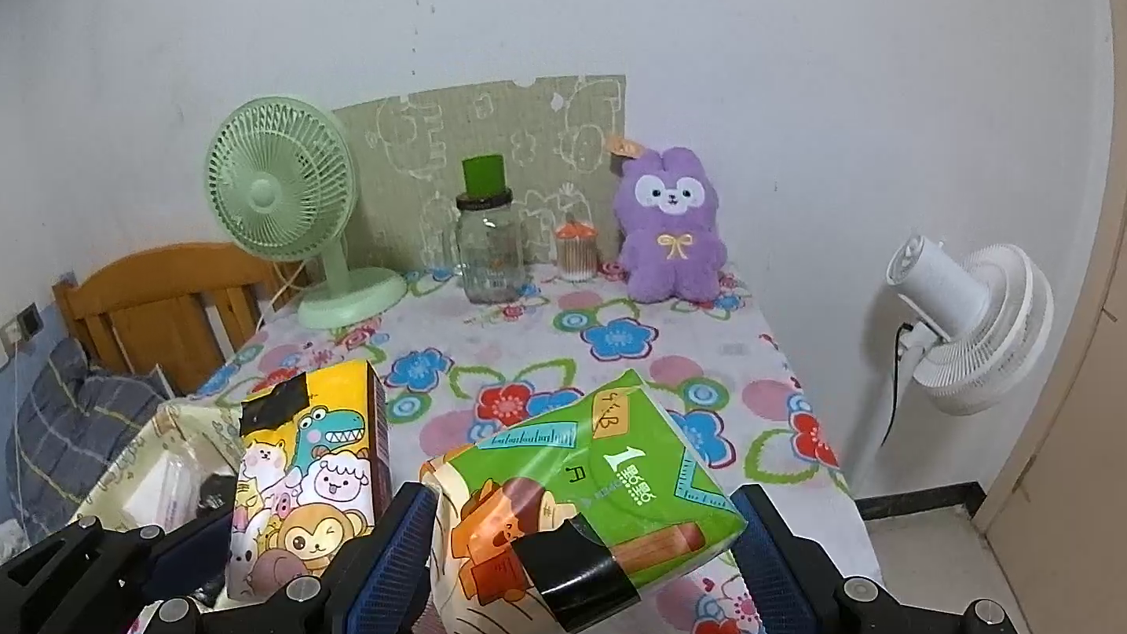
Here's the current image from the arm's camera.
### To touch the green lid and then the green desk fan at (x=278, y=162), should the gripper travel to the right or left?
left

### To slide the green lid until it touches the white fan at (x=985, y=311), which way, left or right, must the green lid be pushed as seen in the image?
right

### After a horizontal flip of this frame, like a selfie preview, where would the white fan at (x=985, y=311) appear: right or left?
left

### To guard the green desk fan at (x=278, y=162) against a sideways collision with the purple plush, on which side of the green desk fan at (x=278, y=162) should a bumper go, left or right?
right

